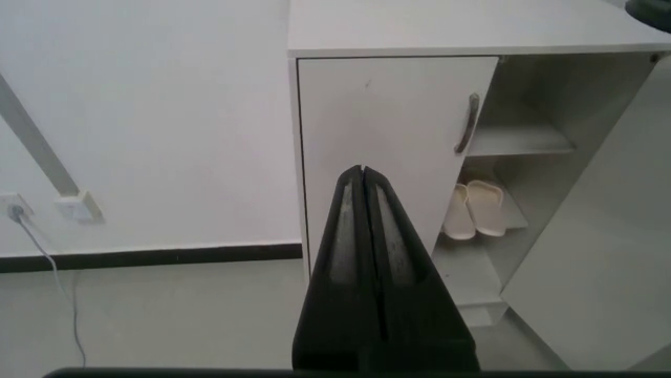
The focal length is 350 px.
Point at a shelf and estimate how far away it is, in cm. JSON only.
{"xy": [518, 142], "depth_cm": 59.8}
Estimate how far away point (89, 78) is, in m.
0.634
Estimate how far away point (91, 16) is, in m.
0.568
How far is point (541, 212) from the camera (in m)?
0.686
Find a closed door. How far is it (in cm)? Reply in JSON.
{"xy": [388, 116], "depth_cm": 42.7}
